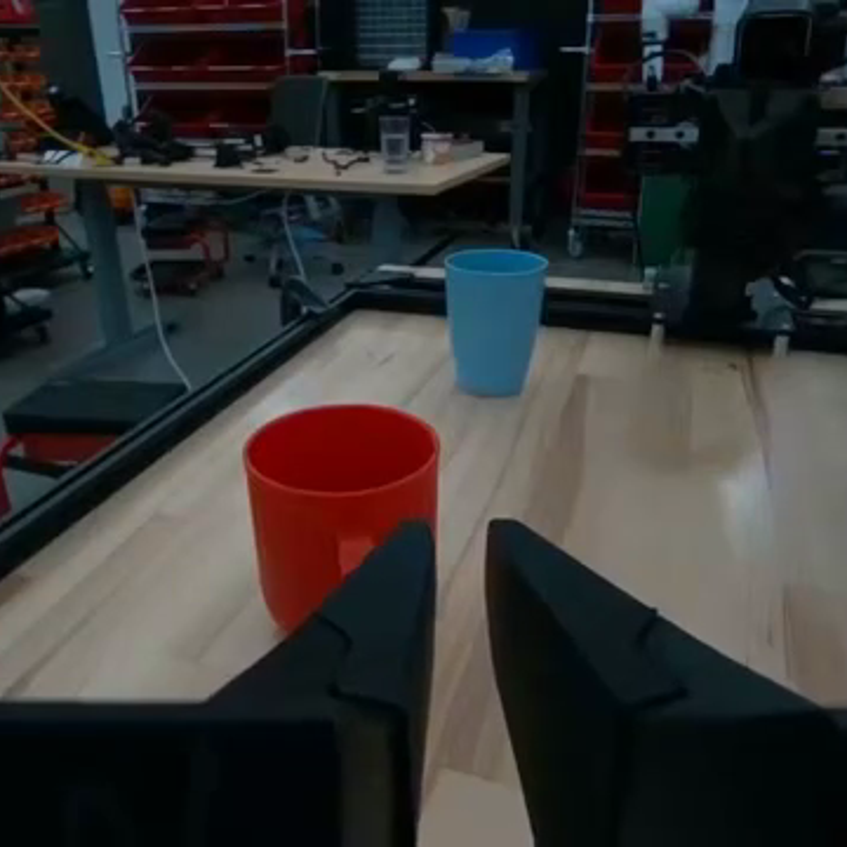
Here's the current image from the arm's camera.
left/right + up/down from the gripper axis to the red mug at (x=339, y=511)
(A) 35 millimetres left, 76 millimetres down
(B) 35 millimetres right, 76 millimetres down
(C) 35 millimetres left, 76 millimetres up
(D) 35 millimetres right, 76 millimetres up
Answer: (A) 35 millimetres left, 76 millimetres down
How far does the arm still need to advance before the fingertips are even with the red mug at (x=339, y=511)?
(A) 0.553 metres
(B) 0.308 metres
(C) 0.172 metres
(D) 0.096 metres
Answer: (C) 0.172 metres
